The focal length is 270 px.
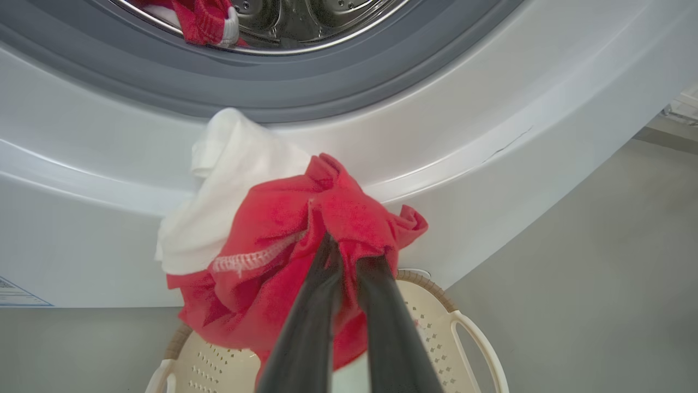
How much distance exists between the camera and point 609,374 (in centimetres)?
43.7

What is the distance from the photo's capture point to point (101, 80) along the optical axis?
0.464 ft

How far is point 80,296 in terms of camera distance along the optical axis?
0.286 metres

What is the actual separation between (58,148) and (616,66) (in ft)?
1.100

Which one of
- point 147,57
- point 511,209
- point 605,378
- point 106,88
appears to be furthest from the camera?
point 605,378

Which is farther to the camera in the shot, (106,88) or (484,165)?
(484,165)

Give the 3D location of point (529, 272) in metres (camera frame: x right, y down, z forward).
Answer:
(0.376, 0.171, 0.540)

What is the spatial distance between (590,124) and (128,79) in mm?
295

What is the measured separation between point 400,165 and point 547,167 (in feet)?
0.376

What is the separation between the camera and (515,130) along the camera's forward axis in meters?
0.176

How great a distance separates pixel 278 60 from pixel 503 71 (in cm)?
15.2

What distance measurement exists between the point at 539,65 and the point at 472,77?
40 millimetres

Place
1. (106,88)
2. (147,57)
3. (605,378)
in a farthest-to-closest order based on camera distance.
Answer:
(605,378), (147,57), (106,88)

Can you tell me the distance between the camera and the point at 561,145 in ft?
0.606

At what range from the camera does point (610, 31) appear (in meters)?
0.136

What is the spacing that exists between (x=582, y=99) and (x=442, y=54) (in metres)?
0.094

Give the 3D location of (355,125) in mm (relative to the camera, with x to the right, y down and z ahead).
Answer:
(5, -42, 175)

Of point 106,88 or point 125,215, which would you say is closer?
point 106,88

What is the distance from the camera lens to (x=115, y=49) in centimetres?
16.3

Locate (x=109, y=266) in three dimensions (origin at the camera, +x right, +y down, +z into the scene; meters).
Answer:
(-0.223, 0.071, 0.239)

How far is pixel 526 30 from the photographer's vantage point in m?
0.138

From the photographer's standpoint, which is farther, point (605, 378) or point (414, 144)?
point (605, 378)

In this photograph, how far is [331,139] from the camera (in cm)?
18.1
